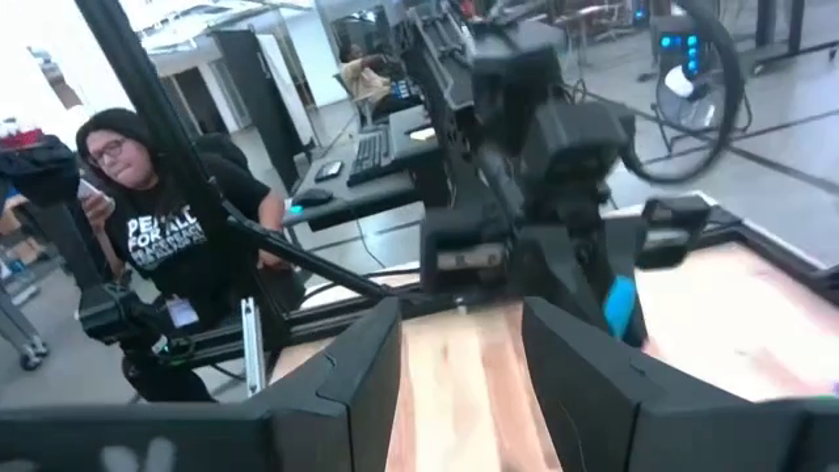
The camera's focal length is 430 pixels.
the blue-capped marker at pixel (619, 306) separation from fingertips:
6 in
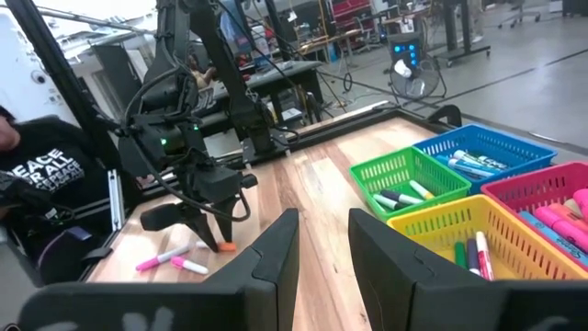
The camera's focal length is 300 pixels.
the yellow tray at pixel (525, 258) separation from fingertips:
11 in
